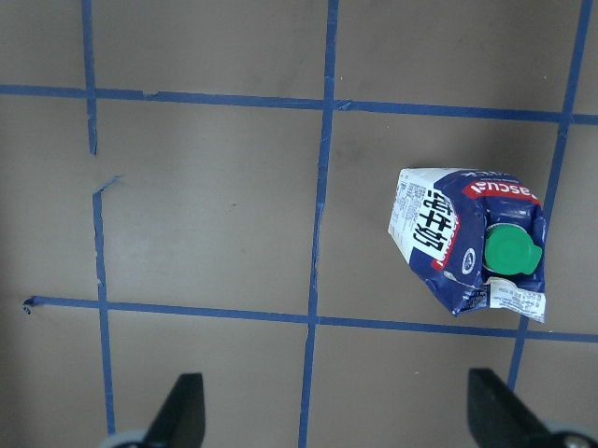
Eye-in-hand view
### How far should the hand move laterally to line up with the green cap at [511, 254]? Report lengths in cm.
From here, 11.8 centimeters right.

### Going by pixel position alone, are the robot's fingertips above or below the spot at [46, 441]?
The robot's fingertips appear above the spot at [46, 441] in the image.

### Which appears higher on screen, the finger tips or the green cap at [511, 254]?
In the image, the green cap at [511, 254] appears higher than the finger tips.

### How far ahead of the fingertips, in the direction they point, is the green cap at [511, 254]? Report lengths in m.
Around 0.113 meters forward.

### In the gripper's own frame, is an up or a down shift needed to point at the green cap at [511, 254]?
The gripper should go up.

